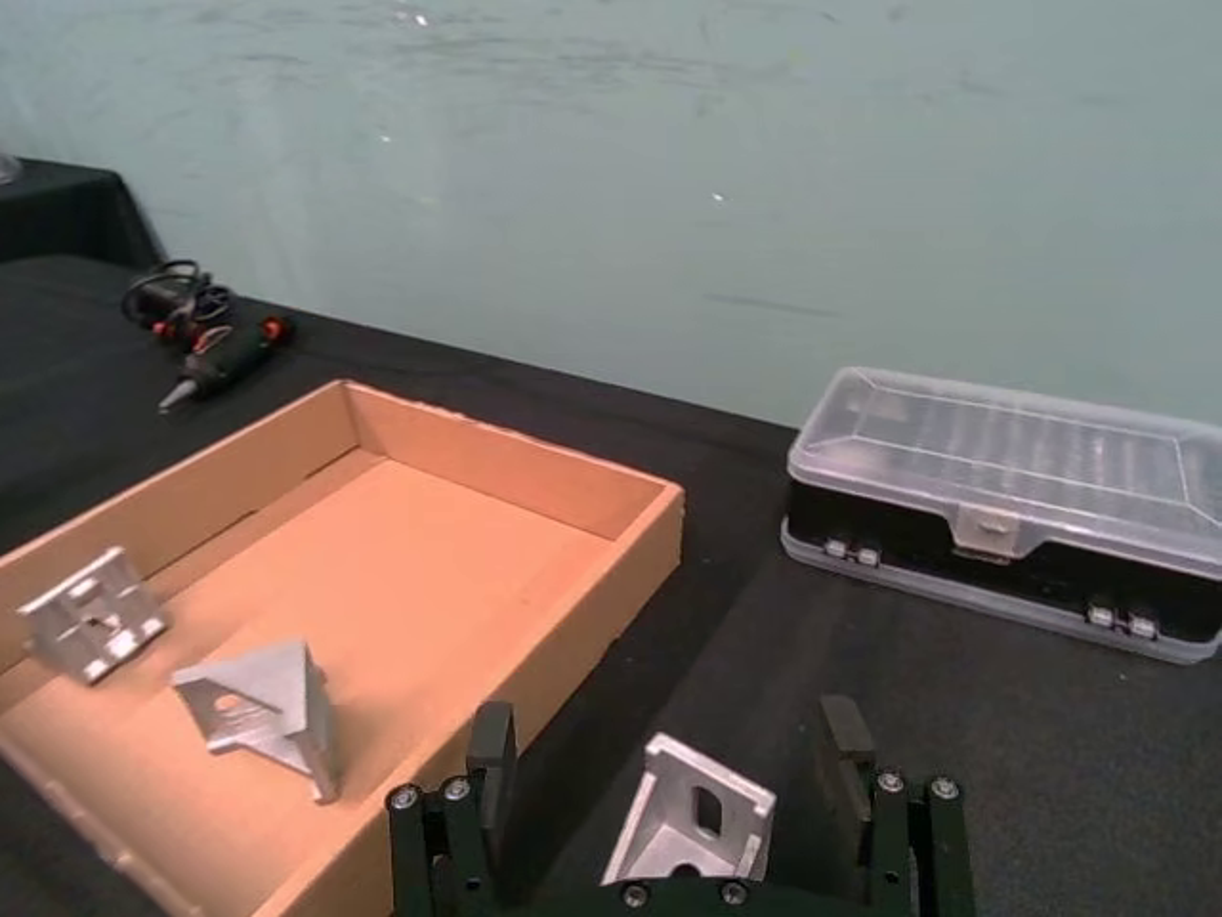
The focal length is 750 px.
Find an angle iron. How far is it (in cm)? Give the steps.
Position in the image: (692, 826)
Edge pixels: (631, 808), (767, 853)
Size in pixels = sqrt((767 - 631)^2 + (853 - 808)^2) = 143 px
Real size: about 3.6 cm
Depth = focal length * real size / size in pixels = 750 * 3.6 / 143 = 18.9 cm
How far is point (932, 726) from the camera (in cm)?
24.7
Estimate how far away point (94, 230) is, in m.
1.14
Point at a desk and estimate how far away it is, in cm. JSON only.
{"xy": [764, 553], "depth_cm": 32.5}
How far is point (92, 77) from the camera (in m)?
1.07
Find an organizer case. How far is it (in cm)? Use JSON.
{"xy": [1012, 488], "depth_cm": 27.5}
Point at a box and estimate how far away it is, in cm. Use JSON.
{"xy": [573, 488], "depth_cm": 33.5}
